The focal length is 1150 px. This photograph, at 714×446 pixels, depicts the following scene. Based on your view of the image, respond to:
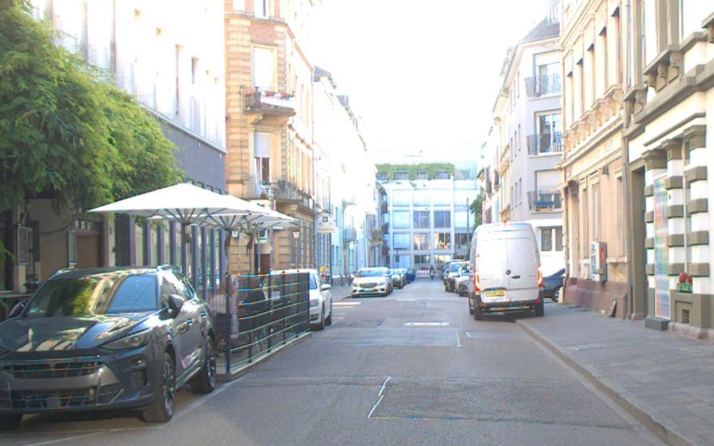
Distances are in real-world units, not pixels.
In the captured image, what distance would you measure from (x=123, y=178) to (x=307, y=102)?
44110 millimetres

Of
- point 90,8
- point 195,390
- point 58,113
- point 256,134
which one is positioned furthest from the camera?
point 256,134

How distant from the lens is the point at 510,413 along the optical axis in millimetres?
12504

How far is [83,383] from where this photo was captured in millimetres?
11176

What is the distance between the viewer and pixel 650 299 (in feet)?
79.1

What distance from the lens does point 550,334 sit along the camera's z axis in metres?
25.7

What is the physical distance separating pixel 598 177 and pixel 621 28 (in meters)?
5.44

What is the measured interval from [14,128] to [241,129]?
3843 centimetres

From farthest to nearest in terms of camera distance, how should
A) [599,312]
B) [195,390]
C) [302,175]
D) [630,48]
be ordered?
[302,175] → [599,312] → [630,48] → [195,390]

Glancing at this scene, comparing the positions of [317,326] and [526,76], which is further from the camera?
[526,76]

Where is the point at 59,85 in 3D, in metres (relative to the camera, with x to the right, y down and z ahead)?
(-4.34, -1.92, 17.42)

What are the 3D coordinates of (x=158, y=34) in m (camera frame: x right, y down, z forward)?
(-5.14, -4.68, 30.77)

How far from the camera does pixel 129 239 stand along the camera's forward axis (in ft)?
90.9

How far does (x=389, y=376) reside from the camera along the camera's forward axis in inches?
665

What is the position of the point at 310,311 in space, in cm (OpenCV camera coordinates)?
(-102, 188, 2577)

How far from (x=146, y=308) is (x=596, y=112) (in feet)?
67.6

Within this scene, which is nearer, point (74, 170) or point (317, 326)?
point (74, 170)

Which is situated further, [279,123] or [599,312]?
[279,123]

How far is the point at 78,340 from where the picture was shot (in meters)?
11.5

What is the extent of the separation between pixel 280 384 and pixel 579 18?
2291 cm

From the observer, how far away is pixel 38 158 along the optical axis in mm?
16729

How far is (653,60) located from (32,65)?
12.9 metres

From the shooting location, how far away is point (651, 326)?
2317 centimetres
